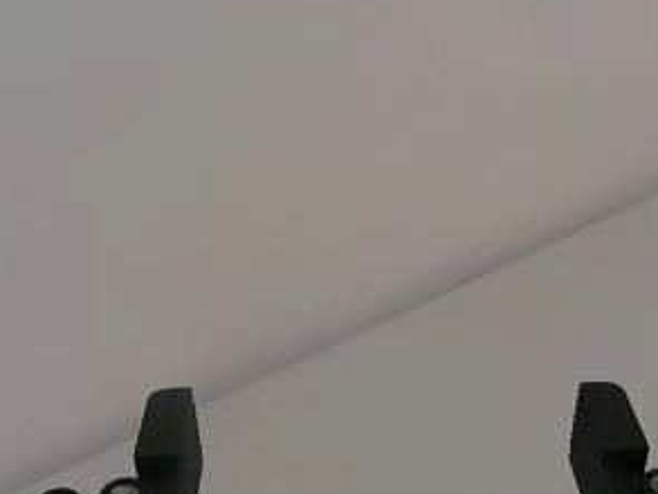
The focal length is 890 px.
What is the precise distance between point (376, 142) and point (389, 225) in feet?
0.14

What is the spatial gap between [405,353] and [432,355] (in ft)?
0.04

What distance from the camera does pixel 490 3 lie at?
0.41 meters

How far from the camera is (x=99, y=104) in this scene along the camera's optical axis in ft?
1.10

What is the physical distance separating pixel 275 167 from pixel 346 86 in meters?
0.05

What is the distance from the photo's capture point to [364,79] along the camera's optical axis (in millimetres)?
390

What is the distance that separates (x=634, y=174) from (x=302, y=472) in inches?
11.21

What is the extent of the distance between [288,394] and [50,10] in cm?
16.6

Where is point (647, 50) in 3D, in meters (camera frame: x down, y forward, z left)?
(-0.103, 0.467, -0.168)

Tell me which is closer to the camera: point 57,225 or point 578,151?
point 57,225

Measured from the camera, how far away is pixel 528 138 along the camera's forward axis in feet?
1.47

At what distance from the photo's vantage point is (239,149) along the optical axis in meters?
0.37

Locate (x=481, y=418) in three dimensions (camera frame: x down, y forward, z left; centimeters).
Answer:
(6.4, 32.2, -5.6)

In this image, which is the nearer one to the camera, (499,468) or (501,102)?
(499,468)

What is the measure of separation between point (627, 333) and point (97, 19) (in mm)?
239

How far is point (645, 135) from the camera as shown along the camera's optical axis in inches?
19.20

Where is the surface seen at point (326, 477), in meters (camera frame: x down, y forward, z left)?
(0.080, 0.304, 0.001)

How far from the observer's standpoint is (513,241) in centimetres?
46.4

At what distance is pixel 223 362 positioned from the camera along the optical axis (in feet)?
1.32

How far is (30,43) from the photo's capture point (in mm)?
317
